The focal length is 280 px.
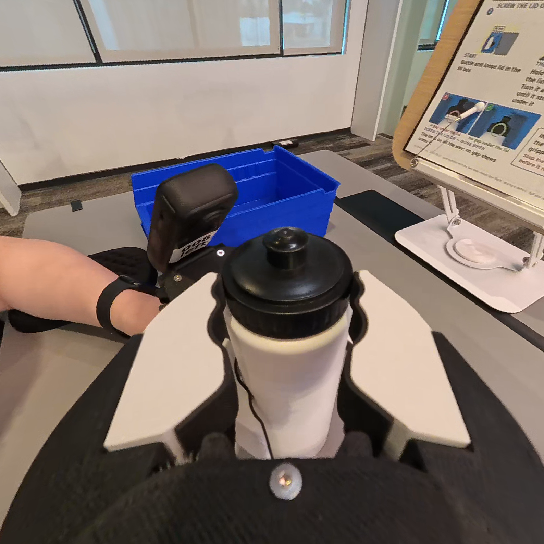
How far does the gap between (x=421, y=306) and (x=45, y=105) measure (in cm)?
289.4

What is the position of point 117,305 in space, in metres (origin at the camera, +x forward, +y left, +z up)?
(0.302, 0.161, -0.037)

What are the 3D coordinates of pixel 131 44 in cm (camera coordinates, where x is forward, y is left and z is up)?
(229.2, 105.3, 170.7)

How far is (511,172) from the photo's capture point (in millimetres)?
308

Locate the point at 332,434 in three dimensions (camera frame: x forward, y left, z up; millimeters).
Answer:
(257, -60, -161)

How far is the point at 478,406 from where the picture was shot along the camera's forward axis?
0.06 metres

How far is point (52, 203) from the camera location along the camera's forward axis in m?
2.27

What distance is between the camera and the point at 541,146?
0.29m

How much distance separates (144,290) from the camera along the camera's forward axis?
32.1 cm

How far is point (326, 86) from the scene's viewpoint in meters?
3.06

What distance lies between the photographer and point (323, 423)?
0.603 feet

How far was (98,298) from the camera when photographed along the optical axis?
31.2 centimetres

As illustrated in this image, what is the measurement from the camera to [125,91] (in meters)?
2.38

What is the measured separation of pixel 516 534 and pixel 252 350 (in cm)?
10.3

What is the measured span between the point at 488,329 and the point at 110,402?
1.389ft

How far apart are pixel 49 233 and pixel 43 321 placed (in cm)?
25.6

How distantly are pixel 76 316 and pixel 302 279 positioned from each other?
0.32 m

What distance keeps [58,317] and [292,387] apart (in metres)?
0.33
